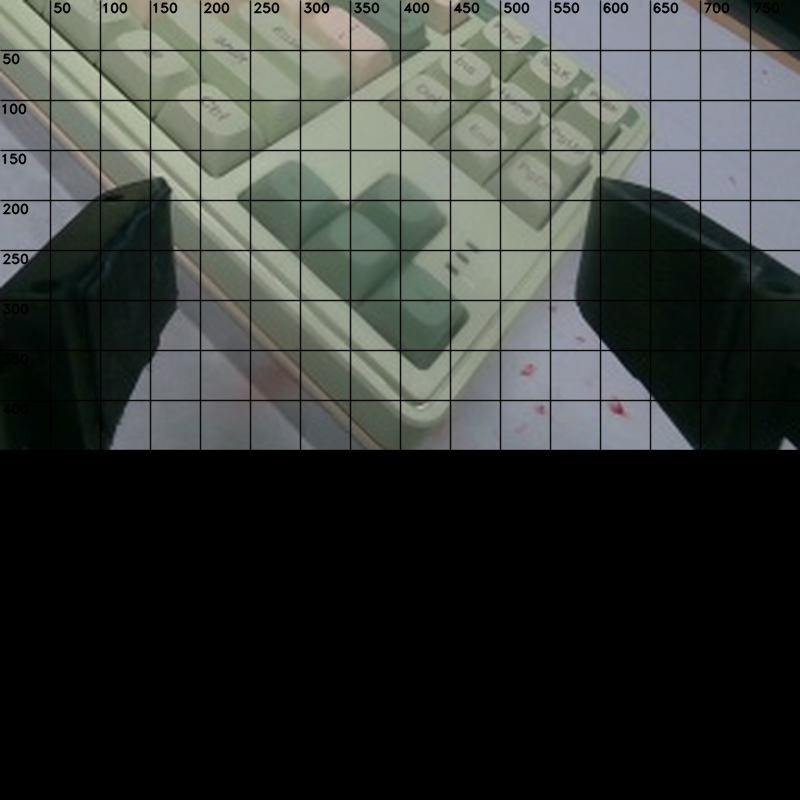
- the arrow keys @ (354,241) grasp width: 0.6 in.
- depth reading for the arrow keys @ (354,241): 5.3 in.
